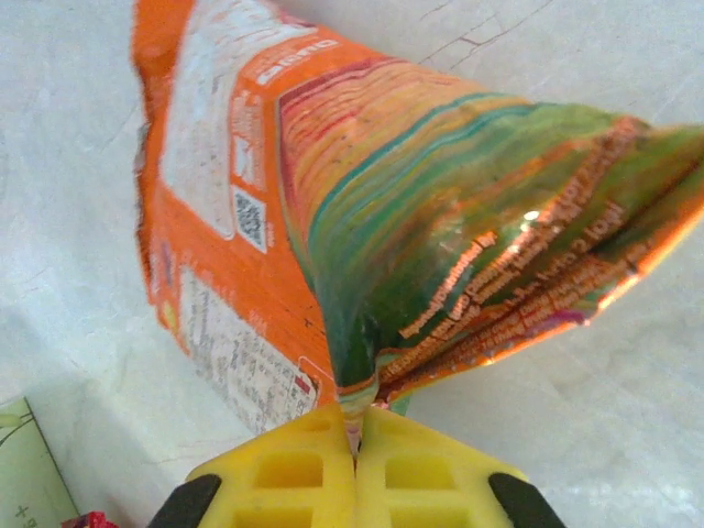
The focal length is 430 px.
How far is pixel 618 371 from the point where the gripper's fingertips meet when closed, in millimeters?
68

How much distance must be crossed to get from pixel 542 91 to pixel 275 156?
2.53 inches

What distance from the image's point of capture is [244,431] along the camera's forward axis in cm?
19.1

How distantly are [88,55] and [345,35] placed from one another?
12.7 cm

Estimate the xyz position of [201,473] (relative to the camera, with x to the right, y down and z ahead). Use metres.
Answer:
(-0.022, 0.031, 0.065)

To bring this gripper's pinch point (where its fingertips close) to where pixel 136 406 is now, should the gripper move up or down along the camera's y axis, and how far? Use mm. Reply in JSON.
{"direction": "down", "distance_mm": 42}

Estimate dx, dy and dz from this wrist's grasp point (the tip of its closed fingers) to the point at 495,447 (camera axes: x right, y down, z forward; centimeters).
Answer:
(4.3, 2.0, 3.7)

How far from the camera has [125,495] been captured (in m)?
0.270

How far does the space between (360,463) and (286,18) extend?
114 mm

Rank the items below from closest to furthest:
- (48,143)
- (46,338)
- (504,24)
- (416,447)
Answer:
1. (416,447)
2. (504,24)
3. (48,143)
4. (46,338)

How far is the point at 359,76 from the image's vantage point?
97 mm

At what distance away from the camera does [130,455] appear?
0.832ft

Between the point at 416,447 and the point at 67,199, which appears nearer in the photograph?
the point at 416,447

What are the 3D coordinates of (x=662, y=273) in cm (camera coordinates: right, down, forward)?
(7.2, 0.2, 9.7)

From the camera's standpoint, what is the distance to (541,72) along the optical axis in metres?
0.099

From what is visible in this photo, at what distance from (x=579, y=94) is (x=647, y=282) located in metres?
0.046

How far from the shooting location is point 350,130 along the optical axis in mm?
87

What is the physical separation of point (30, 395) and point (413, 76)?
0.355 meters

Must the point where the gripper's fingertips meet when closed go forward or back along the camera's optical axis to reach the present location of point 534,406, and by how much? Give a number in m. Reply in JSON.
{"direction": "forward", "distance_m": 0.028}

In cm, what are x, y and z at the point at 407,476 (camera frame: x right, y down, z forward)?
(1.0, 3.5, 7.2)

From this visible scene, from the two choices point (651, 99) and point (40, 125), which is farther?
point (40, 125)

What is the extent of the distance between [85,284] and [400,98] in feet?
0.696

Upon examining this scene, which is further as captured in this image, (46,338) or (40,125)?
(46,338)

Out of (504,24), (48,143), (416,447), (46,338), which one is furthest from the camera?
(46,338)

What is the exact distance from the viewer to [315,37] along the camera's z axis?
0.110 metres

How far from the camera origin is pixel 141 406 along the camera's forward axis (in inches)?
9.14

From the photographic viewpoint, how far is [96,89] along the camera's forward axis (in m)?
0.185
